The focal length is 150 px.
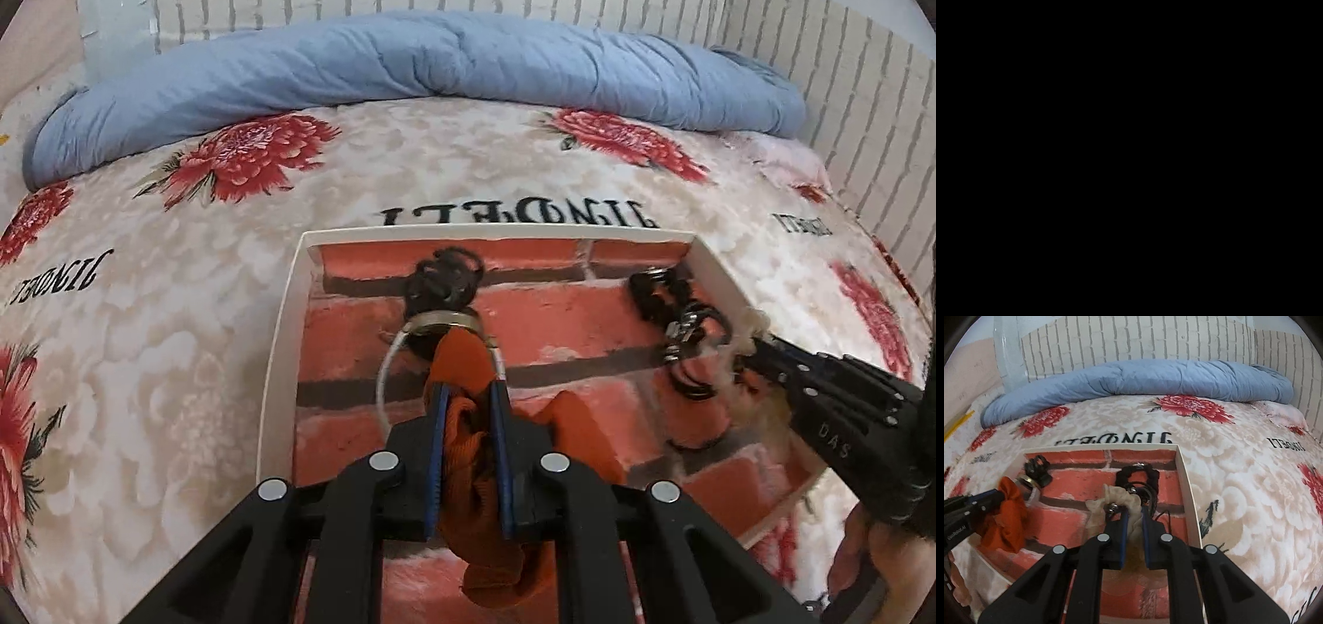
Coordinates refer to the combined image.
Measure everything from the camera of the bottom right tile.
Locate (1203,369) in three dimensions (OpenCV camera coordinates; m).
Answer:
(0.316, -0.464, 0.492)

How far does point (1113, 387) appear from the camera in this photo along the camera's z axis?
52.9 cm

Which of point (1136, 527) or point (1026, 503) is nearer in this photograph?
point (1136, 527)

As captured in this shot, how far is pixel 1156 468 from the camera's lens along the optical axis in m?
0.24

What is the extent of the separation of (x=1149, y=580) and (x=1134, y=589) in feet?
0.06

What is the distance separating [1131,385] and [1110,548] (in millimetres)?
593

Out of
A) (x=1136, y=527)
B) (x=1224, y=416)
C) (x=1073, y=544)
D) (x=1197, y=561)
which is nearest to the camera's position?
(x=1197, y=561)

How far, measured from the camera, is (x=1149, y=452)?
0.24 metres

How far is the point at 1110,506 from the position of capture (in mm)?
112

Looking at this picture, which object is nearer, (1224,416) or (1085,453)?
(1085,453)

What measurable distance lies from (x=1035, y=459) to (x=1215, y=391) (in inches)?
26.46

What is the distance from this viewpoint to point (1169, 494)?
0.20 metres

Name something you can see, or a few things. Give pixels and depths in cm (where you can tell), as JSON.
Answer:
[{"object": "orange scrunchie", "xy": [1007, 512]}, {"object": "cream scrunchie", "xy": [1119, 495], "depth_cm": 11.6}]

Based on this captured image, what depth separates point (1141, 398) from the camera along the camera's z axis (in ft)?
1.70

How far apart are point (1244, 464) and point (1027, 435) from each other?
0.60m

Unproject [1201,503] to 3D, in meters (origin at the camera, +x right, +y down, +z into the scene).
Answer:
(0.095, 0.045, 0.187)

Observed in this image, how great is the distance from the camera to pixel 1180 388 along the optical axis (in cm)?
50.8

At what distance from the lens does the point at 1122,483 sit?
20.2 centimetres
